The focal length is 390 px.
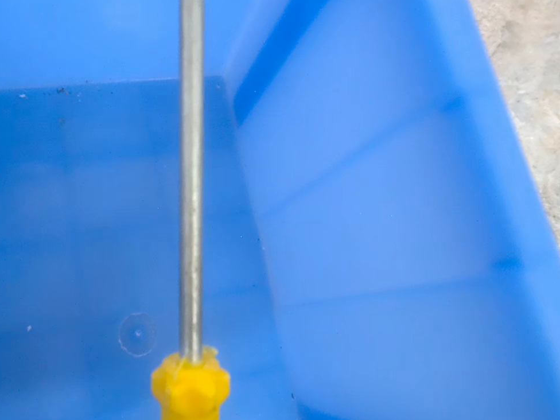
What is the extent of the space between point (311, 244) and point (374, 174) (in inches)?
1.54

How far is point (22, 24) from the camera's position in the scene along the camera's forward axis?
12.2 centimetres

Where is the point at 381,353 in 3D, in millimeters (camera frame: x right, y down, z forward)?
(28, 39, 120)

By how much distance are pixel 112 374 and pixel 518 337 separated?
132 millimetres

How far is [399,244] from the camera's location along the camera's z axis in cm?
10.8

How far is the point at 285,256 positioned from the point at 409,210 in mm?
67

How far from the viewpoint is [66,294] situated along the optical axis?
14.2 centimetres

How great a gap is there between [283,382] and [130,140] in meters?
0.12

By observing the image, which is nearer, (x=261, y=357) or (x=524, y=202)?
(x=524, y=202)

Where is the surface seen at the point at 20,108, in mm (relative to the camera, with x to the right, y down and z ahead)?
(-113, -42, 150)

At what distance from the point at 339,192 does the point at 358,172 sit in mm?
11

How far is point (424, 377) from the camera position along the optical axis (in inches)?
4.22

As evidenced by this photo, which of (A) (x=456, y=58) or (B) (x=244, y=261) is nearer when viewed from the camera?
(A) (x=456, y=58)

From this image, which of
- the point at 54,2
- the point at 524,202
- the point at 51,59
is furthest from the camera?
the point at 51,59

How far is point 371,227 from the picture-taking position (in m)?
0.12

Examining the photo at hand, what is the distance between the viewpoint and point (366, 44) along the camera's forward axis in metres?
0.11

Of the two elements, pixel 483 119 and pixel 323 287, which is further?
pixel 323 287

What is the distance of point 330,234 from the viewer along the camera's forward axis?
13.2 centimetres

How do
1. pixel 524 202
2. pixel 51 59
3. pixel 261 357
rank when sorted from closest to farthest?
pixel 524 202 < pixel 51 59 < pixel 261 357

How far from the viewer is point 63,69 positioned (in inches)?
5.89

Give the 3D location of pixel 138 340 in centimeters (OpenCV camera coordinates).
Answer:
(-5.9, 5.1, 15.1)

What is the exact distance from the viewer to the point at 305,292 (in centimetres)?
15.1

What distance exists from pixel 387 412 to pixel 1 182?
16.1cm
